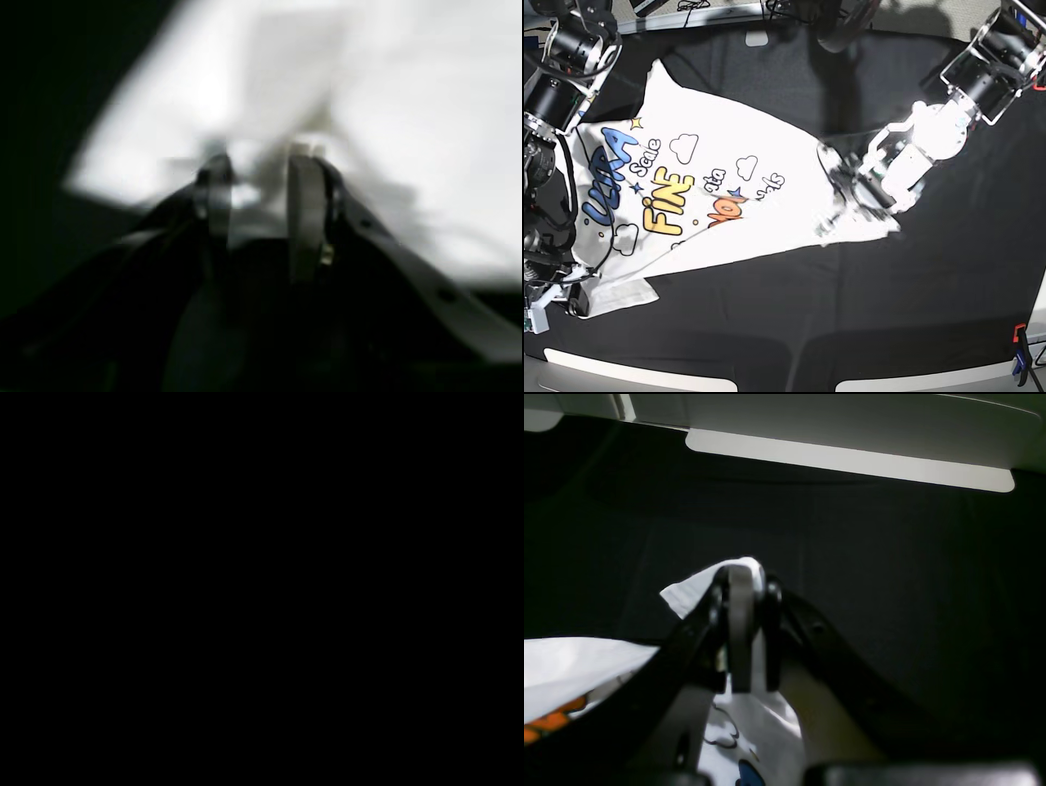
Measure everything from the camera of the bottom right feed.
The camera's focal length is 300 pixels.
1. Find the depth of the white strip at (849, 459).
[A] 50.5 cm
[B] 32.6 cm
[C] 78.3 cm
[A] 50.5 cm
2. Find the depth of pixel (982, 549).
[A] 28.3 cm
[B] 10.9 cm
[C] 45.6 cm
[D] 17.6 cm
[C] 45.6 cm
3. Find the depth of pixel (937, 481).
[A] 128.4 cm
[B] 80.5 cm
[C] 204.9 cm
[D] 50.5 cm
[D] 50.5 cm
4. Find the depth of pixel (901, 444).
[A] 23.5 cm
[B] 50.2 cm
[B] 50.2 cm
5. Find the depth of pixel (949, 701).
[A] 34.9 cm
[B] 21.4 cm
[A] 34.9 cm
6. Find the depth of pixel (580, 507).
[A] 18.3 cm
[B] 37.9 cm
[B] 37.9 cm
